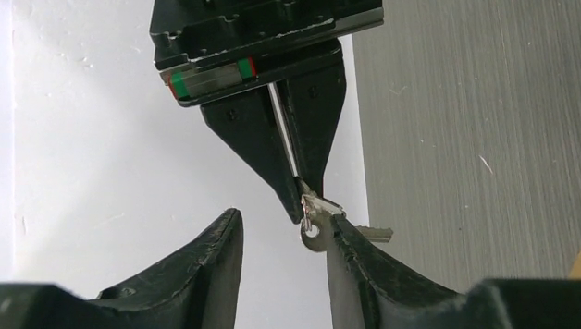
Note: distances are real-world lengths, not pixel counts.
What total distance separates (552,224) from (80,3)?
2.435 feet

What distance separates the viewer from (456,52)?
1.368 ft

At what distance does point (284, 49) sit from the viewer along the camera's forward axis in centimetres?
13.7

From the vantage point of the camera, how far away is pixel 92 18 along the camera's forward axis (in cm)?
67.6

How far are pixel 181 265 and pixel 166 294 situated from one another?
0.79 inches

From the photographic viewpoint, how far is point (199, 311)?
0.077 meters

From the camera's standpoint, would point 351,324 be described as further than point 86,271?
No

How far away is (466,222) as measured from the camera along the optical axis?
41.6cm

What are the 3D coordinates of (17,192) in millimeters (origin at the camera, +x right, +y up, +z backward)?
(-441, -46, -636)

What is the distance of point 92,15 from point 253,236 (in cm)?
46.5

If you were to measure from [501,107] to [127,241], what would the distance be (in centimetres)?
57.3

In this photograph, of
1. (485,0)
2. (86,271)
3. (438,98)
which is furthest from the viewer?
(86,271)

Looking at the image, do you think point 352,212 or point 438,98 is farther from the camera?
point 352,212

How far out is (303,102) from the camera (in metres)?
0.147

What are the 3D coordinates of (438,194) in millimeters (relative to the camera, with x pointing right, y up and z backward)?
(174, -35, -468)

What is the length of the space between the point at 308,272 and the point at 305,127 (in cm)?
57.6

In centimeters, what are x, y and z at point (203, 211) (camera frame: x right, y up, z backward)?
(-14.6, -7.9, -67.5)

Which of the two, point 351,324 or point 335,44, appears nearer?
point 351,324

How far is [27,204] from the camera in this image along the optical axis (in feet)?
2.089

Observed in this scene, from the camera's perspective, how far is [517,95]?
335mm

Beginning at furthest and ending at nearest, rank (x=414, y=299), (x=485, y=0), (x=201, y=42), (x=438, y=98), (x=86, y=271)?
(x=86, y=271), (x=438, y=98), (x=485, y=0), (x=201, y=42), (x=414, y=299)

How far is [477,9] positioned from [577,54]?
12.6cm

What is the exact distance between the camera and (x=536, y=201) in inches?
12.67
